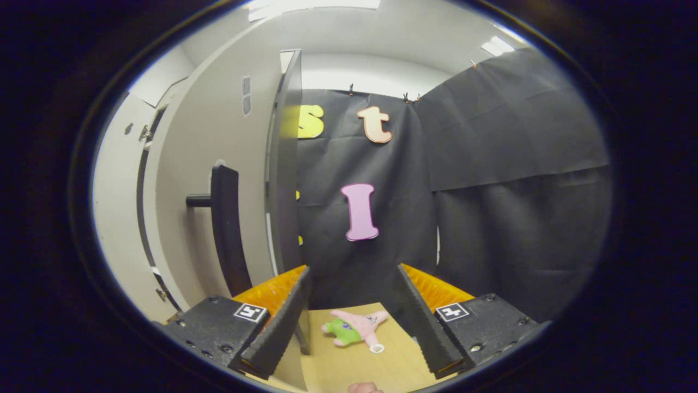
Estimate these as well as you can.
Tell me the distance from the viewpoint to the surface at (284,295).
9.4 cm
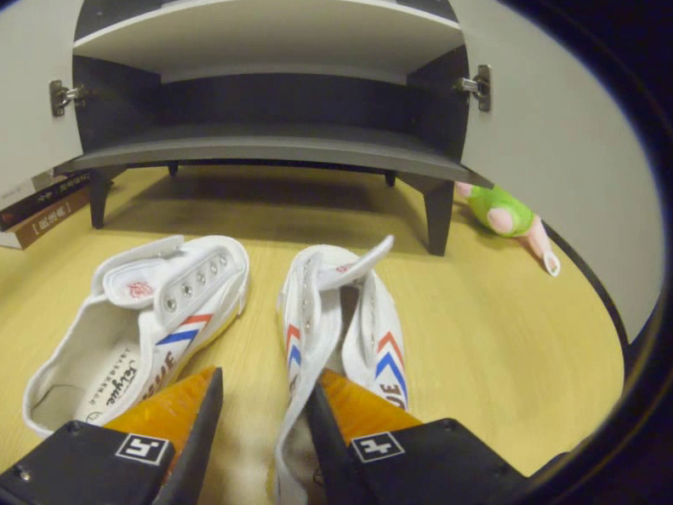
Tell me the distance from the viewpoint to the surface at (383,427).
8.4 cm
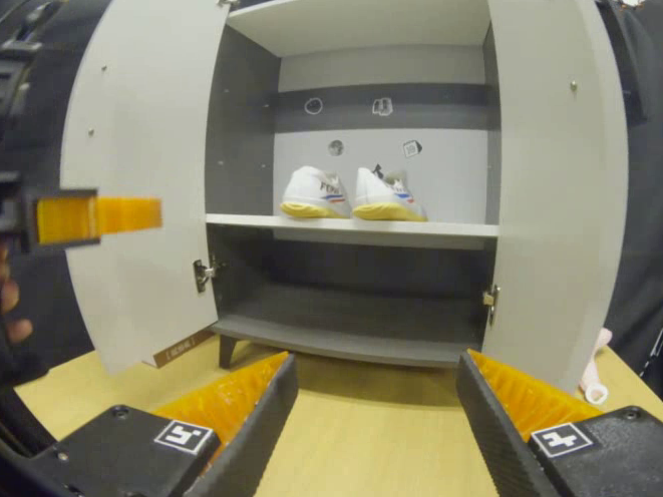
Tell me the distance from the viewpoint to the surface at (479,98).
55.2 cm
